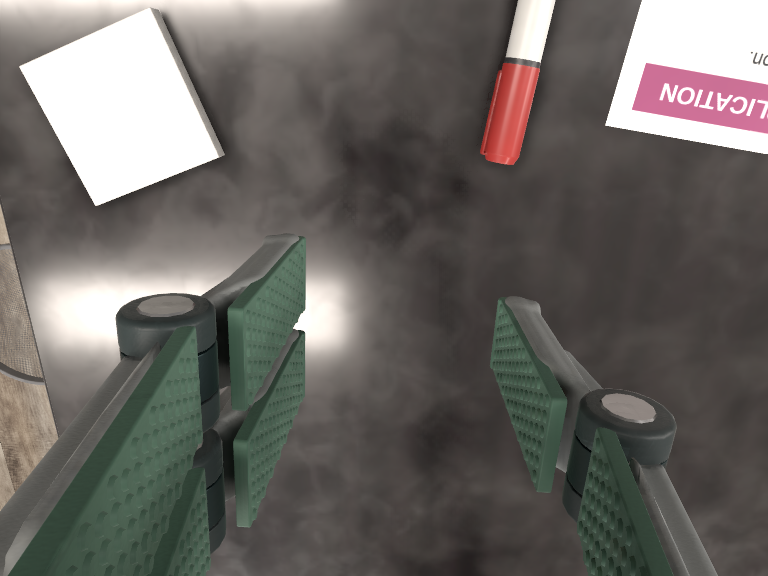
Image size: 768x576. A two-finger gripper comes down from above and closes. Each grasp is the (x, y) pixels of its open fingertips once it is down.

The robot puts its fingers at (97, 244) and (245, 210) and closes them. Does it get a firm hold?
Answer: No

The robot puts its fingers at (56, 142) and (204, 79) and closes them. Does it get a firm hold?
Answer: Yes

